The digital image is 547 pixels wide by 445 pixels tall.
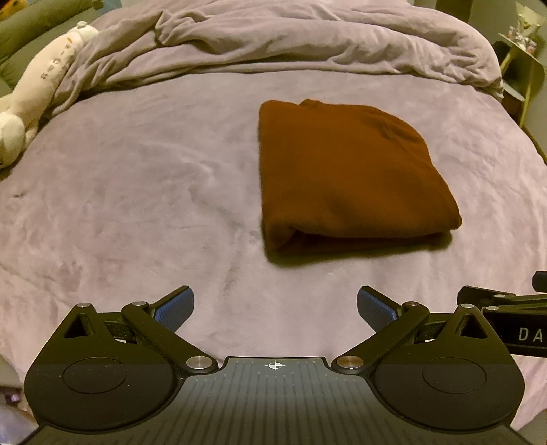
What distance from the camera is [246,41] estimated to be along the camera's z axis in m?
0.490

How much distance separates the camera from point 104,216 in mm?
302

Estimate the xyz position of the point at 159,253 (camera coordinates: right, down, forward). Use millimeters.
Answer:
(-132, 32, 272)

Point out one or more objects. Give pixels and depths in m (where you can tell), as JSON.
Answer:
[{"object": "rust-brown garment", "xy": [345, 175], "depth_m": 0.256}, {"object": "bed", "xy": [137, 212], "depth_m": 0.305}, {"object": "long cream plush toy", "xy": [41, 82]}]

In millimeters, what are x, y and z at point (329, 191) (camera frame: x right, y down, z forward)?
(53, -33, 240)

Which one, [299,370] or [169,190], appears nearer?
[299,370]

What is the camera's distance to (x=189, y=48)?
51.9 centimetres

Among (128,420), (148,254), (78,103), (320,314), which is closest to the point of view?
(128,420)

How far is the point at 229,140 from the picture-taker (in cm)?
38.2

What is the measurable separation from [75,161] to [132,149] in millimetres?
149

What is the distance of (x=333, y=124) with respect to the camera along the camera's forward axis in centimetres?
33.7

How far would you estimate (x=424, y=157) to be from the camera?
284mm

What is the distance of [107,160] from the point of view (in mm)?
373

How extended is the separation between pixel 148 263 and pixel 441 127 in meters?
0.543

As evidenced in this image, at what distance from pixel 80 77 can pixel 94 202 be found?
1.693 ft

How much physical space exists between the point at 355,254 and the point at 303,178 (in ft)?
0.319

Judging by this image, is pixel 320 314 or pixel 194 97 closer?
pixel 320 314

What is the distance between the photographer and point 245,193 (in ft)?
1.035
